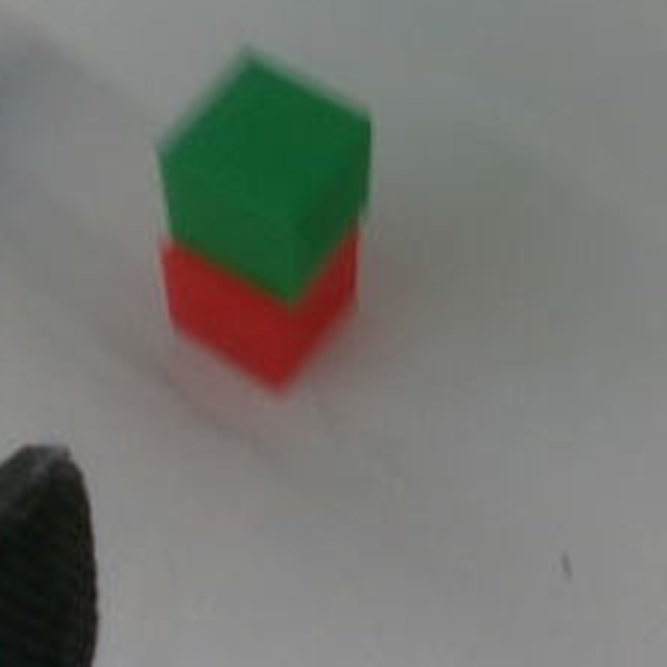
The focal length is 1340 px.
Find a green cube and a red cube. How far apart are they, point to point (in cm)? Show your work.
Green cube: pixel (268, 149), depth ≈ 40.2 cm
Red cube: pixel (262, 330), depth ≈ 45.1 cm
Gap across the image ≈ 6.0 cm
Depth gap = 45.1 - 40.2 = 4.9 cm
Total distance = √(gap across the image² + depth gap²) = √(6.0² + 4.9²) = 7.7 cm
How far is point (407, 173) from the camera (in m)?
0.534
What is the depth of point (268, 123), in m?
0.407
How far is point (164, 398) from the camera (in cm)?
46.7
